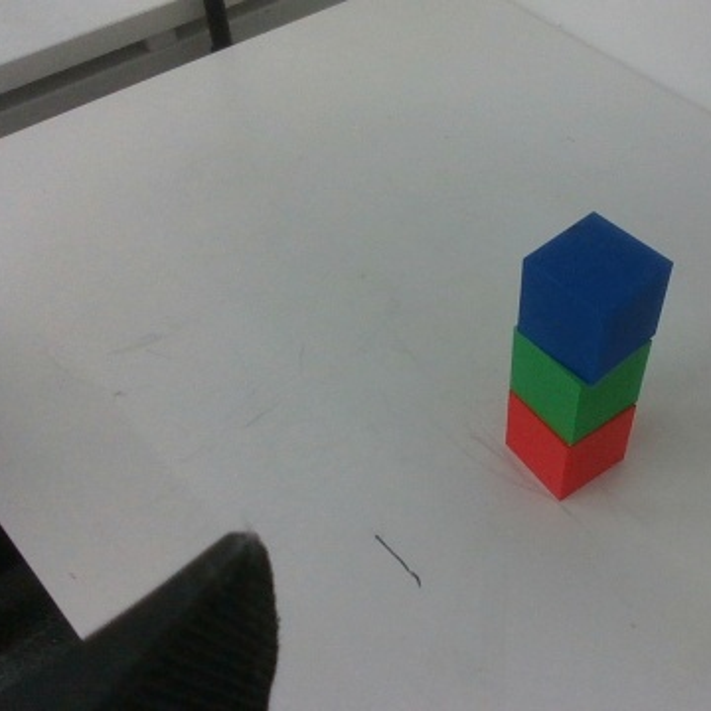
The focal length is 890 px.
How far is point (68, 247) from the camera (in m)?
0.61
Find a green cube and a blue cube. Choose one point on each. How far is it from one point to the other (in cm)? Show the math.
Green cube: at (573, 405), depth ≈ 44.6 cm
Blue cube: at (597, 275), depth ≈ 41.1 cm
Difference in the image plane ≈ 6.2 cm
Depth difference = 44.6 - 41.1 = 3.5 cm
Straight-line distance = √(difference in the image plane² + depth difference²) = √(6.2² + 3.5²) = 7.1 cm
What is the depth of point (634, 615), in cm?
45.3
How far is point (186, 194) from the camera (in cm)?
65.5
